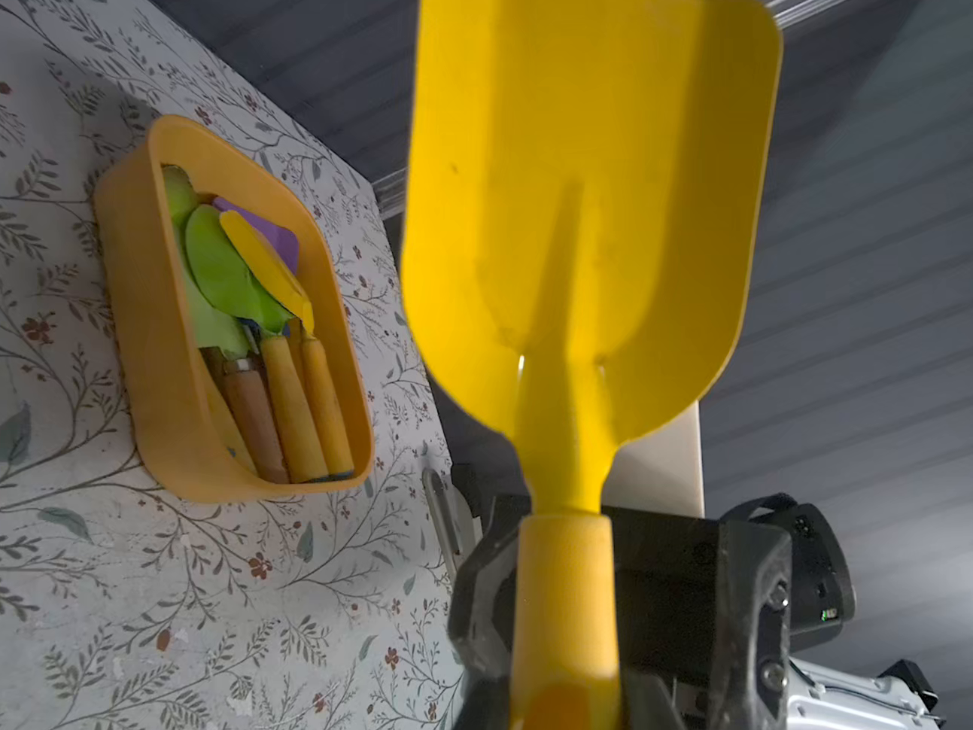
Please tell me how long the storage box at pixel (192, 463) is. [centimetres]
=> Lengthwise, the storage box at pixel (192, 463) comes in at around 23.8 cm.
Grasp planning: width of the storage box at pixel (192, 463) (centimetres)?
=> In reality, the storage box at pixel (192, 463) is 16.4 cm wide.
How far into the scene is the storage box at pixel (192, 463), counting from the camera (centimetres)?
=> The distance from the camera to the storage box at pixel (192, 463) is 28.5 cm.
